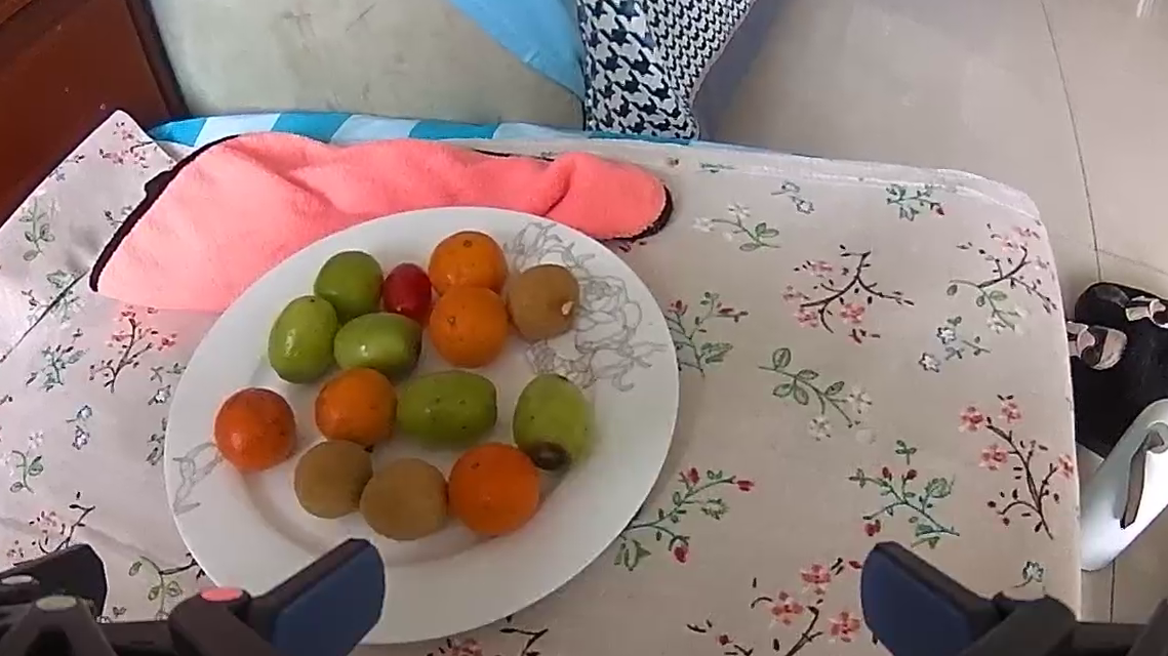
Q1. Check whether the width of the orange near (491, 478) is under 2.5 in. True or false?
A1. true

